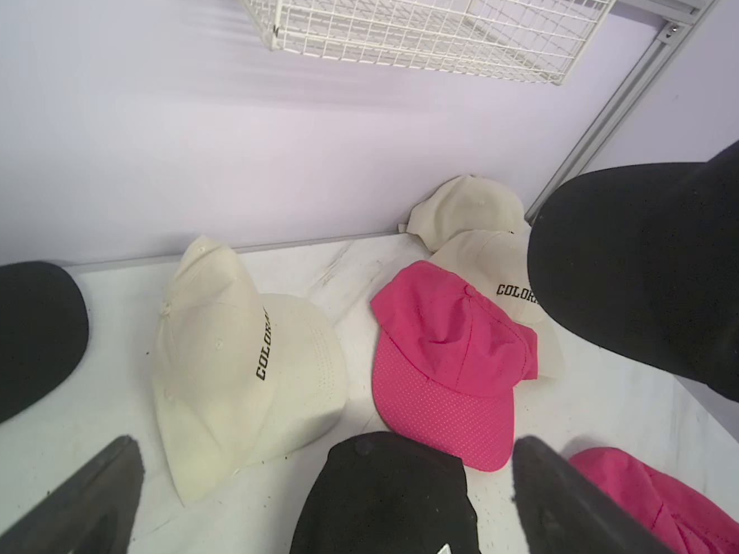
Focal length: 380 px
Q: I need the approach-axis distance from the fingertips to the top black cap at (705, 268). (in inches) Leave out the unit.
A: 4.8
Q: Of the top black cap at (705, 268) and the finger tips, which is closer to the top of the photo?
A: the top black cap at (705, 268)
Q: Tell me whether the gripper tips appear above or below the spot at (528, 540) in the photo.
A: above
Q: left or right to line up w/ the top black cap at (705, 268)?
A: right
